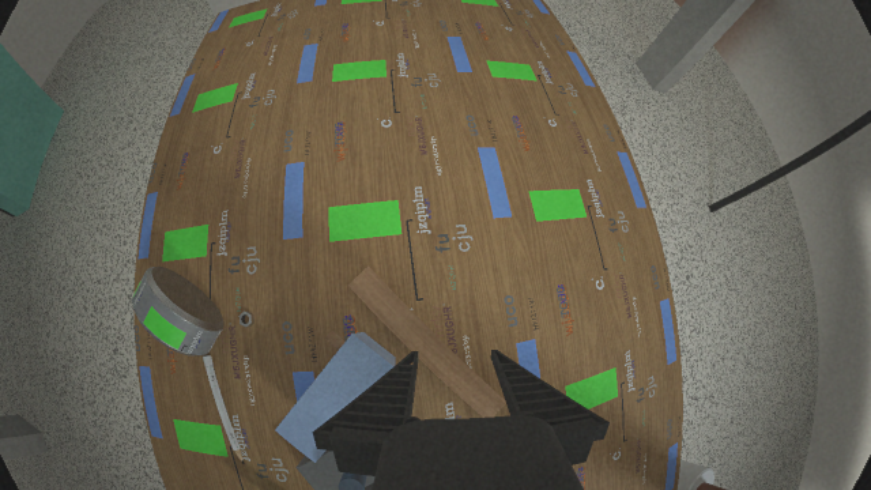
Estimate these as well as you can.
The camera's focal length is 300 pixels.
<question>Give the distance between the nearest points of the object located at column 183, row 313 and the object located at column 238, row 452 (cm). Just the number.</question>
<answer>1.2</answer>
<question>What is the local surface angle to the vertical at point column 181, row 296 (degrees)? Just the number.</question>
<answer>0</answer>
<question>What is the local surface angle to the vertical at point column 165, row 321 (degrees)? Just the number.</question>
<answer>61</answer>
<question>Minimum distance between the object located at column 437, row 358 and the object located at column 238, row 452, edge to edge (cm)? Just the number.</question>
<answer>15.6</answer>
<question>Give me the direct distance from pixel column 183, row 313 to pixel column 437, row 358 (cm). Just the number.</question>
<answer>20.7</answer>
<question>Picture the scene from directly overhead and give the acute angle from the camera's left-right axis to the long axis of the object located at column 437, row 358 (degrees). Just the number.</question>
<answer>45</answer>
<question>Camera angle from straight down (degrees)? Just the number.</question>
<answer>17</answer>
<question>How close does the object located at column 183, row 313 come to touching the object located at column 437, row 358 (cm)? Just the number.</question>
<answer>11.9</answer>
